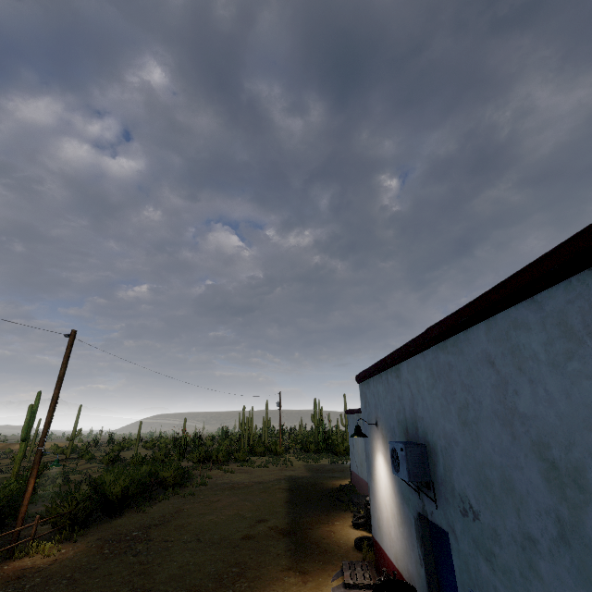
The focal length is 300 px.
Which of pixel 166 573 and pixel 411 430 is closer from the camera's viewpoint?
pixel 411 430

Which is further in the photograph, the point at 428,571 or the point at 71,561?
the point at 71,561

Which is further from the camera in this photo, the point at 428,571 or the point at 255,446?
the point at 255,446

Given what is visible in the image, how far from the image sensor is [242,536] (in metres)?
10.2

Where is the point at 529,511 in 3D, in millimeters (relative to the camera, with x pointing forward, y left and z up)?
(2865, -2261, -2091)

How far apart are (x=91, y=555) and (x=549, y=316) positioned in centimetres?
1351

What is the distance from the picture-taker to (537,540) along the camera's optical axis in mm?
2770

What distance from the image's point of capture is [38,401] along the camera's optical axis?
92.7 ft

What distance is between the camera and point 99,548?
9.75 metres

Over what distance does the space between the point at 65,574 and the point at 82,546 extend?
258 centimetres

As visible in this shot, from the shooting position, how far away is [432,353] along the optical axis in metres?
4.78

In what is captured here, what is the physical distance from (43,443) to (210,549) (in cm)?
724

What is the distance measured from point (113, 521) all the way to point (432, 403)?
51.0ft

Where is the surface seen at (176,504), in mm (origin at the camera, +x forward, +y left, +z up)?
(15328, 6203, -10802)

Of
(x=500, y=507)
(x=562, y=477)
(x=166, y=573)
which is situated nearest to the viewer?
(x=562, y=477)

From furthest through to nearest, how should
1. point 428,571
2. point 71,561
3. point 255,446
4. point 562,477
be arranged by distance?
point 255,446, point 71,561, point 428,571, point 562,477

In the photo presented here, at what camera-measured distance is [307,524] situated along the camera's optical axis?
11.5m

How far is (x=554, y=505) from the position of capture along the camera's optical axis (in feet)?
8.52

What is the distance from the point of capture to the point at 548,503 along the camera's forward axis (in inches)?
104

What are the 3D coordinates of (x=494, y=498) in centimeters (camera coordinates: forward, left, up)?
(335, -225, -229)

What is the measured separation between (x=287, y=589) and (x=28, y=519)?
15.5 meters

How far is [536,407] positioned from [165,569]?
10.2 meters

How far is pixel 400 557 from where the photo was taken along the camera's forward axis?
20.0 ft
